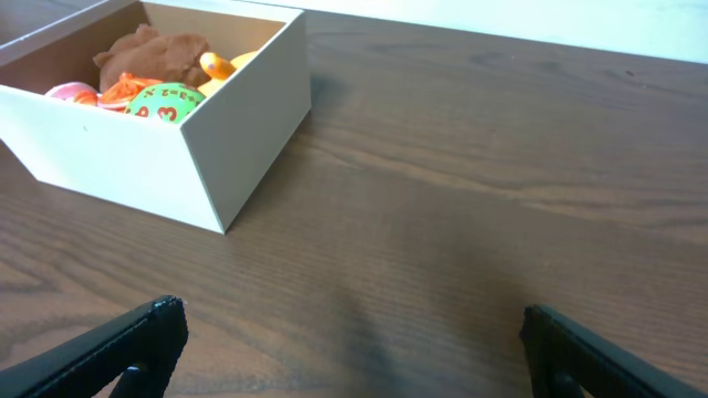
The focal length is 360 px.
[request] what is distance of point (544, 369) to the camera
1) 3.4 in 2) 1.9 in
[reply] 1) 3.4 in
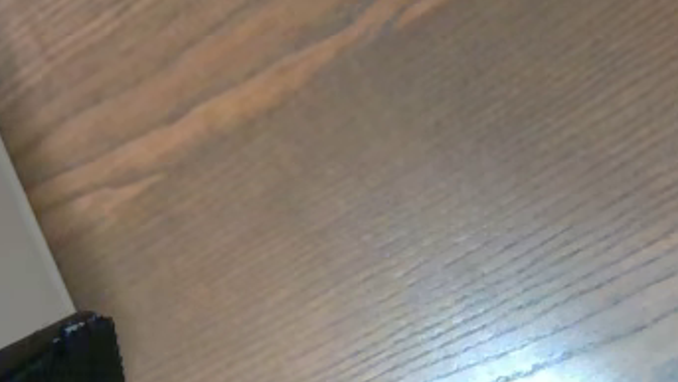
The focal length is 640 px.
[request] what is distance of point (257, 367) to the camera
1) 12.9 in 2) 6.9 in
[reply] 1) 12.9 in
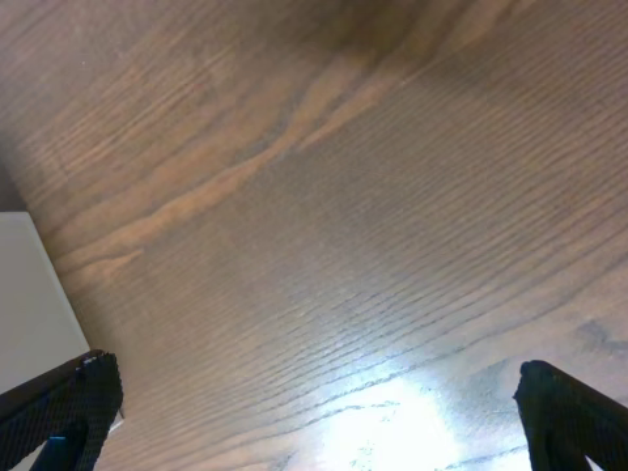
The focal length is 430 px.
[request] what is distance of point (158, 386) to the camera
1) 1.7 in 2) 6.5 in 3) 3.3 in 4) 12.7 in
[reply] 4) 12.7 in
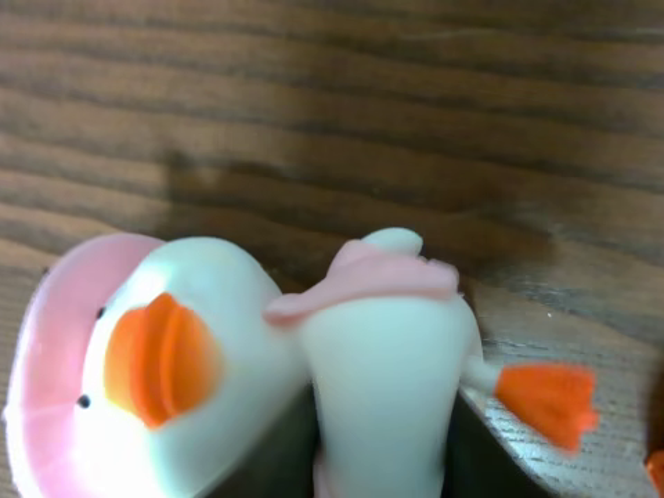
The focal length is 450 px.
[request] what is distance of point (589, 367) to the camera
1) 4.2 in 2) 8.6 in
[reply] 1) 4.2 in
